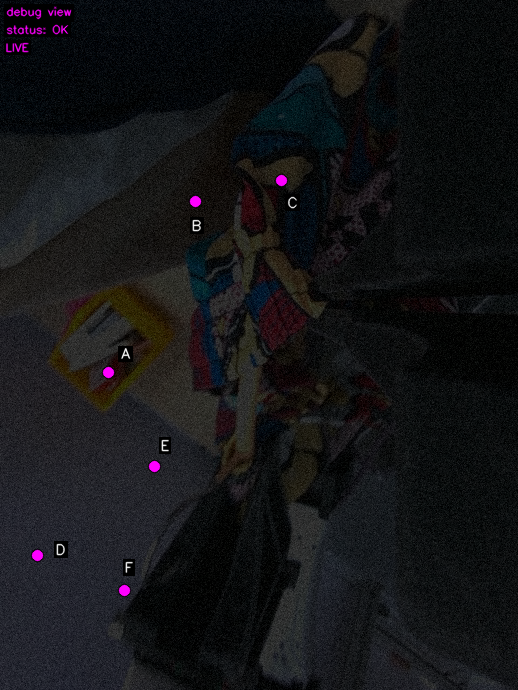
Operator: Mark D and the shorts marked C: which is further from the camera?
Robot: Of mark D and the shorts marked C, the camera is farther from mark D.
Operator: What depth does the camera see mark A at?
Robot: From the viewpoint of this photo, mark A is 0.701 metres away.
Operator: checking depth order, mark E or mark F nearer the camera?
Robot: In the depth comparison of mark E and mark F, the closer one is mark F.
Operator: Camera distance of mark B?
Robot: Mark B sits 0.385 metres from the camera.
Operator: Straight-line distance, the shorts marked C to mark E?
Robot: From the shorts marked C to mark E it is 0.753 metres.
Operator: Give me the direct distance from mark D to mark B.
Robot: In the real scene, mark D and mark B are separated by 0.562 metres, point to point.
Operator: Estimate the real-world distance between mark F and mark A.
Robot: Mark F and mark A are 0.309 metres apart.
